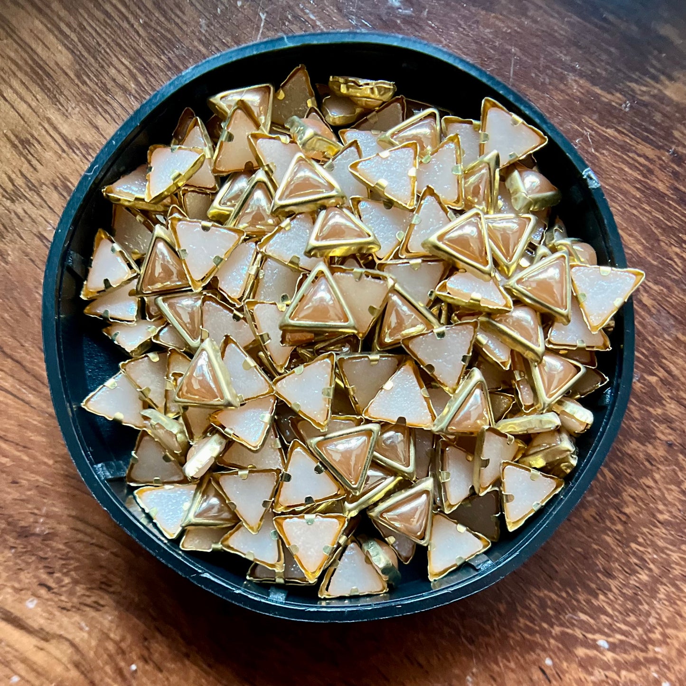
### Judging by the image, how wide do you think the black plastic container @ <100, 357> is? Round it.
roughly 0.08 meters

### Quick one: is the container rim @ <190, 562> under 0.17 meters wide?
yes

